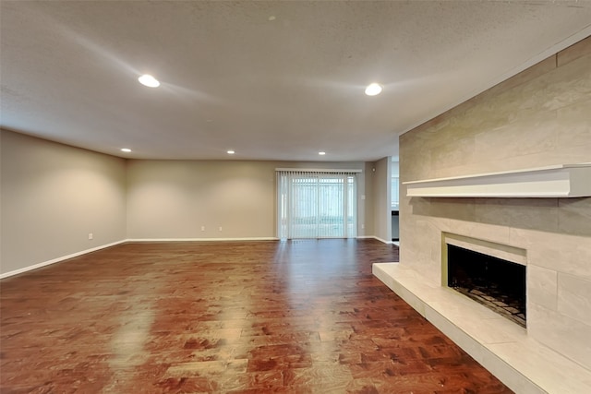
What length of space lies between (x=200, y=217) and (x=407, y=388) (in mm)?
6105

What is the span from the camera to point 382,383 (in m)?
1.54

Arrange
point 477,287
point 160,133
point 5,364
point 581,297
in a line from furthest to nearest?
point 160,133, point 477,287, point 5,364, point 581,297

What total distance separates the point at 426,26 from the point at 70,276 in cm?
544

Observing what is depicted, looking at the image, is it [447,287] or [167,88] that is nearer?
[167,88]

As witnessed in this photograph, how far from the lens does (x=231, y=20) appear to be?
1.28m

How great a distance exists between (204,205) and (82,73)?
486cm

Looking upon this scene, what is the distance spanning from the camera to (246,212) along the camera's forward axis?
6523 millimetres

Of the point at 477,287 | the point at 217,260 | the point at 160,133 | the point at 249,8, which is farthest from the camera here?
the point at 217,260

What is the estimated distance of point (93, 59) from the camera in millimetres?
1643

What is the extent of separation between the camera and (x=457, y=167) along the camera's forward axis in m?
2.48

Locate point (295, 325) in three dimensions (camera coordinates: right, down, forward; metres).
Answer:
(0.00, 1.29, 2.22)

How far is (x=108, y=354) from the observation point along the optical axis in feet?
5.95

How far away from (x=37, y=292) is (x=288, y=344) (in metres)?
3.54

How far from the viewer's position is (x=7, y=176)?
350 centimetres

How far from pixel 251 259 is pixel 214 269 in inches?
32.1

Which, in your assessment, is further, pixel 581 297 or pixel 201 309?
pixel 201 309

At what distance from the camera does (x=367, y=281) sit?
10.9 feet

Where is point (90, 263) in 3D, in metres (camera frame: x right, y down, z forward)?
(-3.94, 1.28, 4.23)

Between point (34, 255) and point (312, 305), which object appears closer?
point (312, 305)

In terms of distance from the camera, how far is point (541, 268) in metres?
1.64

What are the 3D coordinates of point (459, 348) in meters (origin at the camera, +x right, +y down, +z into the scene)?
(1.40, 1.29, 1.88)

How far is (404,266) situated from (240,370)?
9.04 ft
